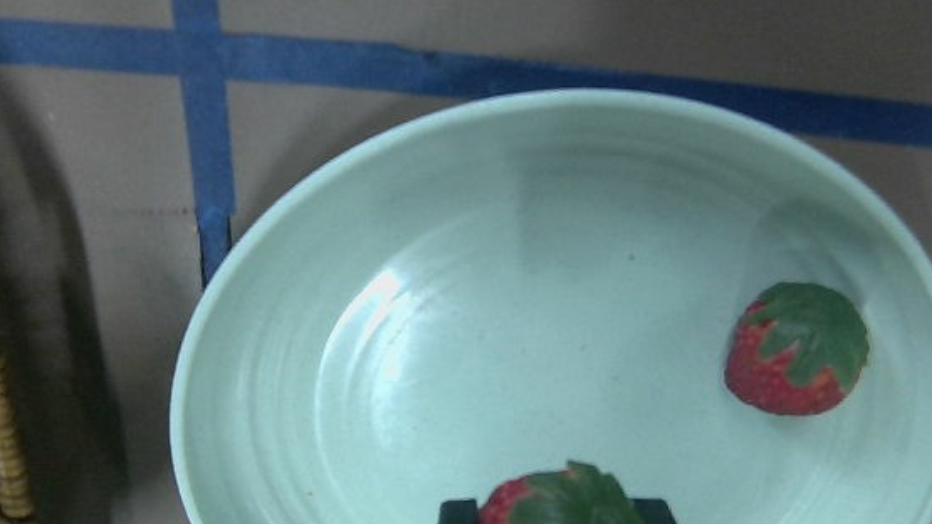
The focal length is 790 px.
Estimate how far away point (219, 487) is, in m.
0.205
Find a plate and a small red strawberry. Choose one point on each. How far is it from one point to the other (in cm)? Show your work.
Plate: at (504, 291), depth: about 19.4 cm
Small red strawberry: at (798, 355), depth: about 17.7 cm
Offset across the image: about 6.8 cm
Depth offset = 19.4 - 17.7 = 1.7 cm
Total distance = sqrt(offset across the image^2 + depth offset^2) = sqrt(6.8^2 + 1.7^2) = 7.0 cm
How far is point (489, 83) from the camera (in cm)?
17.4
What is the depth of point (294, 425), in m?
0.210
